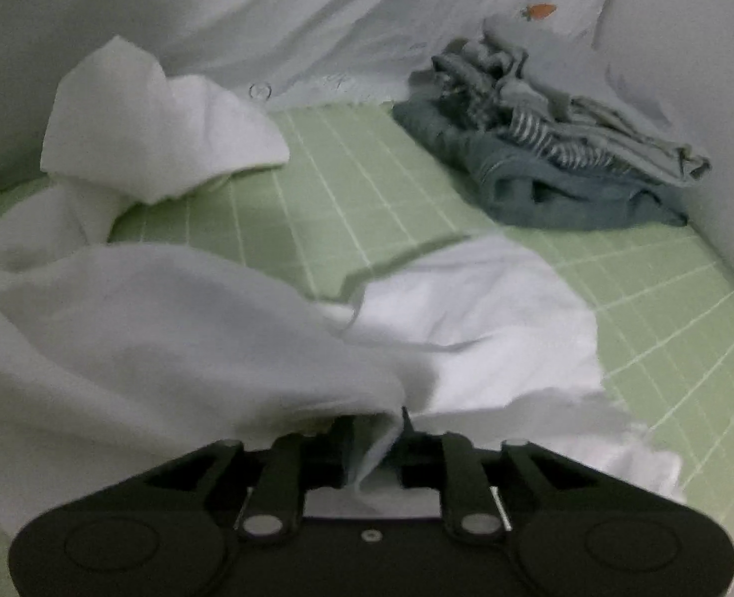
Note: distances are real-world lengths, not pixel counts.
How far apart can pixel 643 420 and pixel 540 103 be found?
25.3cm

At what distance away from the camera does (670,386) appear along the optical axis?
19.2 cm

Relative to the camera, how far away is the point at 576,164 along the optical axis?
0.897 feet

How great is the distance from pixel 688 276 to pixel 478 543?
1.288 feet

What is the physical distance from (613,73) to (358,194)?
1.122 ft

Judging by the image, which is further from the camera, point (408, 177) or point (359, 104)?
point (359, 104)

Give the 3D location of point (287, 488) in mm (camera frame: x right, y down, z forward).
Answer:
(-16, 37, 65)

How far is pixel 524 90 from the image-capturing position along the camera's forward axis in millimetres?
261

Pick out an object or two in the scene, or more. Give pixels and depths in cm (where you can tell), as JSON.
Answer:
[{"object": "white garment", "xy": [166, 329]}, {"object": "green grid mat", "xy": [367, 189], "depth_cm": 29.7}]

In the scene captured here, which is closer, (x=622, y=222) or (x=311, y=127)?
(x=622, y=222)

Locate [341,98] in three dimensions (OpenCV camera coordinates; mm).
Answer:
(-34, -263, 440)

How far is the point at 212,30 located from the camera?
0.311 m

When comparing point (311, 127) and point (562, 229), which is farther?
point (311, 127)

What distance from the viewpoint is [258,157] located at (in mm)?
303

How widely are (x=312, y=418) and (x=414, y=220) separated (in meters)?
0.196

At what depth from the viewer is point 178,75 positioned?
0.339 m

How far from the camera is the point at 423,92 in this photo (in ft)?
1.512

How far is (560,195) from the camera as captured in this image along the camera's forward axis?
26.9 cm
